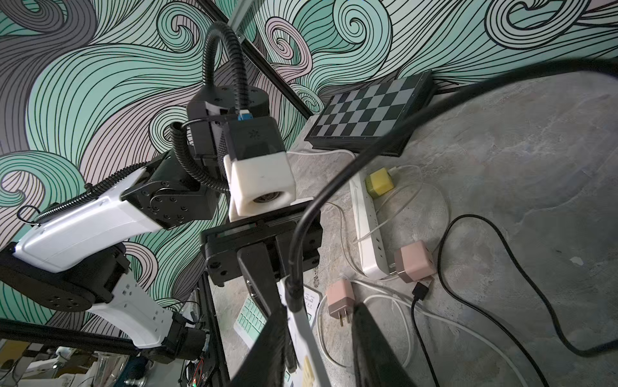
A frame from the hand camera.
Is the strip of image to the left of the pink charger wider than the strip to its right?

yes

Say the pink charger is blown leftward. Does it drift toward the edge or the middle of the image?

the middle

